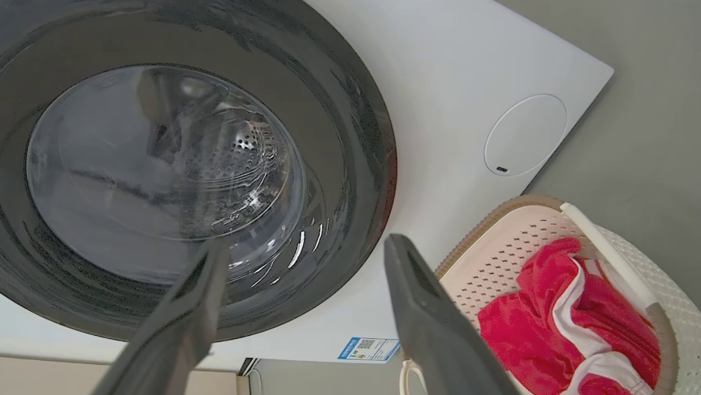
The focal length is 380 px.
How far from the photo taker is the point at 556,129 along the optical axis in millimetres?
556

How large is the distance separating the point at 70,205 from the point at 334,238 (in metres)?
0.326

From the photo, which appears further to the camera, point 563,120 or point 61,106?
point 563,120

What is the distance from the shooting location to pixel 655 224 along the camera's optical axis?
0.463 meters

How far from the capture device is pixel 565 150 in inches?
23.24

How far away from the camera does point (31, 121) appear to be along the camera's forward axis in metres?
0.335

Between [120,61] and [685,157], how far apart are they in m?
0.592

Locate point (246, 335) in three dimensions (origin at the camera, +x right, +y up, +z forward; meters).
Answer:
(-0.160, -0.215, 0.576)

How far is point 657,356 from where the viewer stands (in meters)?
0.370

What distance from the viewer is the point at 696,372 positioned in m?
0.311

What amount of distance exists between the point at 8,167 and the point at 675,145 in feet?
2.376

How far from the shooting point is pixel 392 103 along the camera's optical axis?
452 millimetres

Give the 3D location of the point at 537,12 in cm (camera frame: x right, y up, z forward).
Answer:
(31.4, 31.2, 69.8)

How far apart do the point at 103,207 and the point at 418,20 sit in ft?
1.392

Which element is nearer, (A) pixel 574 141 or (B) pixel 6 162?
(B) pixel 6 162

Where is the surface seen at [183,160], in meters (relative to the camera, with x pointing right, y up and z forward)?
(-0.208, 0.047, 0.463)

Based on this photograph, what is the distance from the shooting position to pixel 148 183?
46.2 cm

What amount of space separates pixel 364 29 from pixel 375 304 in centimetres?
44.8

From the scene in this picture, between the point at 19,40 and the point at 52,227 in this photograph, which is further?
the point at 52,227

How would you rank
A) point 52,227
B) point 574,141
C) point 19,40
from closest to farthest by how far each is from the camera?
point 19,40, point 52,227, point 574,141

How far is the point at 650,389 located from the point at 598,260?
0.127 m

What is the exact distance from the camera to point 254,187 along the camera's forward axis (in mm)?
506

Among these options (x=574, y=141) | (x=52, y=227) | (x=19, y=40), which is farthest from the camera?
(x=574, y=141)
